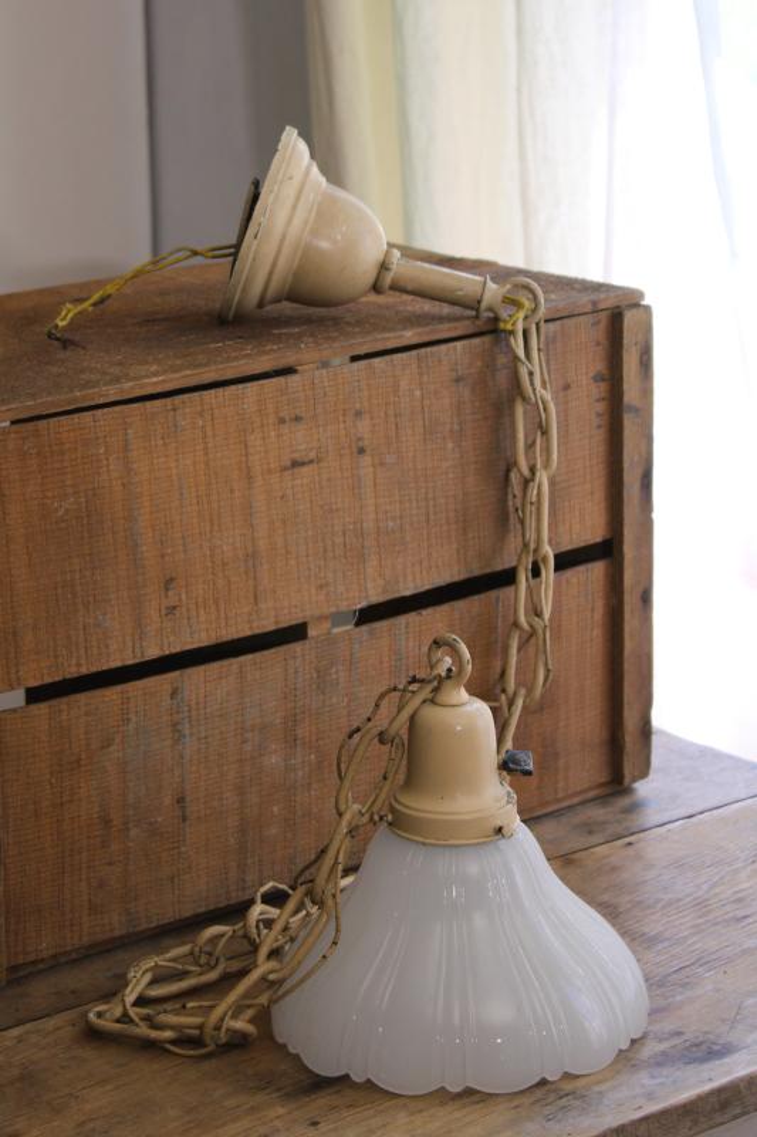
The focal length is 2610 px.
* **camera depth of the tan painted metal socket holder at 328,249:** 4.5 ft
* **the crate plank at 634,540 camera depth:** 4.9 ft
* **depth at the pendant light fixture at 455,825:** 4.0 ft
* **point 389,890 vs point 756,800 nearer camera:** Point 389,890
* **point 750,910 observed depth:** 4.6 ft
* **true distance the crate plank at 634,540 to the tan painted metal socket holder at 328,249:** 0.9 ft
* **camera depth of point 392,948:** 4.0 ft
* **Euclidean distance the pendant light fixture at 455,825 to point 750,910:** 0.8 ft
